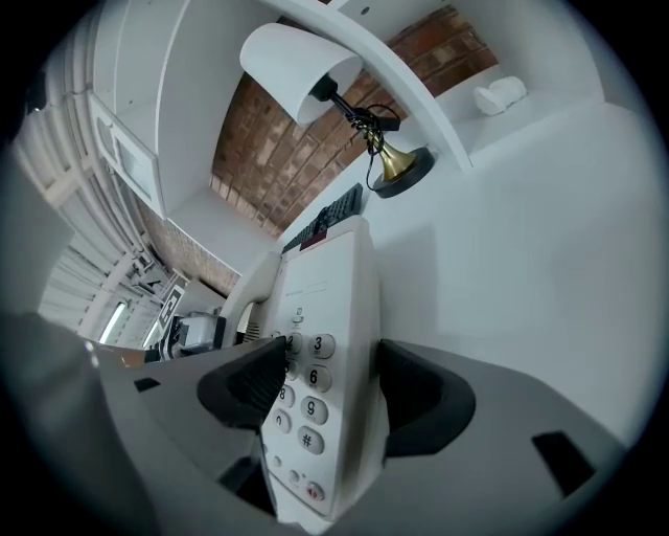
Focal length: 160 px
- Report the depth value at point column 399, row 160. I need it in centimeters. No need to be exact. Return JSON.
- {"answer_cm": 24}
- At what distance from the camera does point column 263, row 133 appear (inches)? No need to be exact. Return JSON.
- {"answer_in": 17}
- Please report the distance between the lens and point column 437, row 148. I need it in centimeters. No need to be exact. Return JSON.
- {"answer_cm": 23}
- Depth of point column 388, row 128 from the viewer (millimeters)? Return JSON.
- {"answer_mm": 237}
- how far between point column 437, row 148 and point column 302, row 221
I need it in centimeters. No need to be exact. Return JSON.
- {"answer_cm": 48}
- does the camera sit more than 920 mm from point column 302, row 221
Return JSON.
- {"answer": false}
